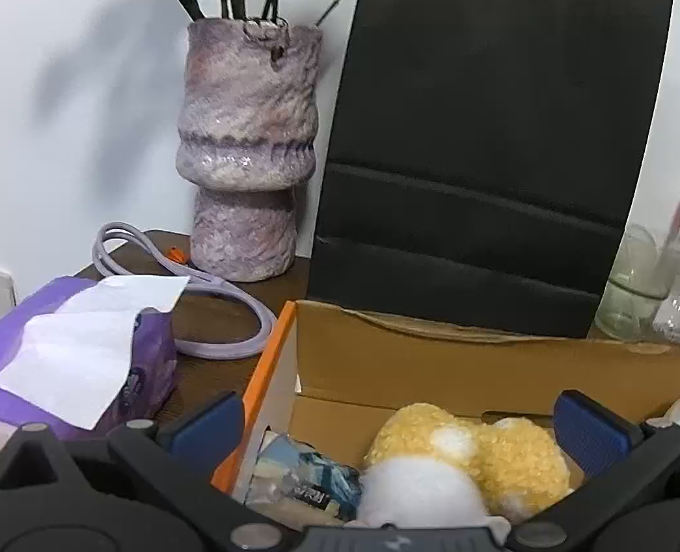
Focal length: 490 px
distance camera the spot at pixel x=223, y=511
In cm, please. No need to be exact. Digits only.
7
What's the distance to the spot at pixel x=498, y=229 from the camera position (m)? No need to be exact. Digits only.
0.38
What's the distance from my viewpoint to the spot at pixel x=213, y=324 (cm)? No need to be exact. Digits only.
39
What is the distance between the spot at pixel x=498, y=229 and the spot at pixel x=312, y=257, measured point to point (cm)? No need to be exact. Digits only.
16
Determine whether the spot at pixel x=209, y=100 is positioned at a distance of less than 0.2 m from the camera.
No
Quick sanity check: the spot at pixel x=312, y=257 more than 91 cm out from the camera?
No
